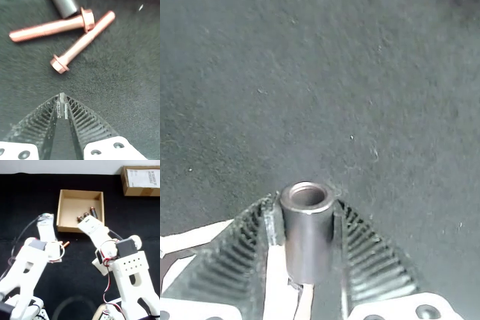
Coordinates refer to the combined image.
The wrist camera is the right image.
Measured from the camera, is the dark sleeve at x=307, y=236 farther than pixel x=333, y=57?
no
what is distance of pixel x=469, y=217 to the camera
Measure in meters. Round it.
0.27 meters, roughly.
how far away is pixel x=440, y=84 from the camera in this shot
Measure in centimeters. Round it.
Its depth is about 24 centimeters.
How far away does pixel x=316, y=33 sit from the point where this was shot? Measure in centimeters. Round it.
The camera is 23 centimeters from pixel x=316, y=33.
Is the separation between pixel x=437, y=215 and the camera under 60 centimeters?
yes
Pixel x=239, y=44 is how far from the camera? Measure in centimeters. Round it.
22 centimeters or so.
